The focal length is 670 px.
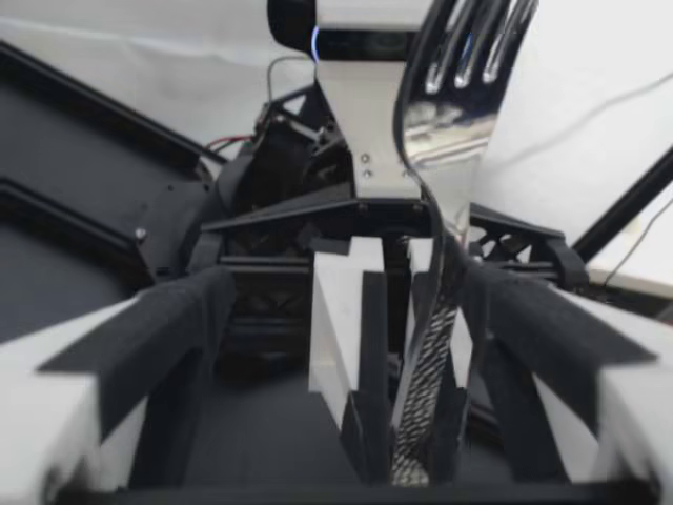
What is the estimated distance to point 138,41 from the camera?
0.760 meters

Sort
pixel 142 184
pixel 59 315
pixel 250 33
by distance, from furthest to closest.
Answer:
pixel 250 33 > pixel 142 184 > pixel 59 315

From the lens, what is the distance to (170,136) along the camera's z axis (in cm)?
65.5

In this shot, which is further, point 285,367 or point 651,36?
point 651,36

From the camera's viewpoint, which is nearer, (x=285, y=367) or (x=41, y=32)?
(x=285, y=367)

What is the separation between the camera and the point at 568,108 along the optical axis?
0.733 m

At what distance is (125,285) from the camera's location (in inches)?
20.98

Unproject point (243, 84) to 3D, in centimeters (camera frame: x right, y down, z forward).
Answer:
(-13.8, -19.8, 81.3)

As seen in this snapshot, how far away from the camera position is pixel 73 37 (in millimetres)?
714

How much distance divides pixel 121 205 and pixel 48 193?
0.061 m

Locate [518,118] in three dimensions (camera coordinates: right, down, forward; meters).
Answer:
(0.181, -0.146, 0.753)

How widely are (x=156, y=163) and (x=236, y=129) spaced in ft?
0.489

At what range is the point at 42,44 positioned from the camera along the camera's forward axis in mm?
685

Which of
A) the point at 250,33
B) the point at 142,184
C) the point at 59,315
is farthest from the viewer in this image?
the point at 250,33

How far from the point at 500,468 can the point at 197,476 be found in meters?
0.272

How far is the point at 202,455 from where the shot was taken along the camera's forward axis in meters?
0.467

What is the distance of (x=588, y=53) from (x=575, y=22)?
0.113 ft

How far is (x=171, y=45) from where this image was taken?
0.781 meters

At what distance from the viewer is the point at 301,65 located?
84.3 cm

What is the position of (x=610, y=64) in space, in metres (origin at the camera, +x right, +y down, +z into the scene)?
(0.266, -0.193, 0.704)

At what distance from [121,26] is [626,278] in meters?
0.758

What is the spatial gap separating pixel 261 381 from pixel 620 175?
460mm
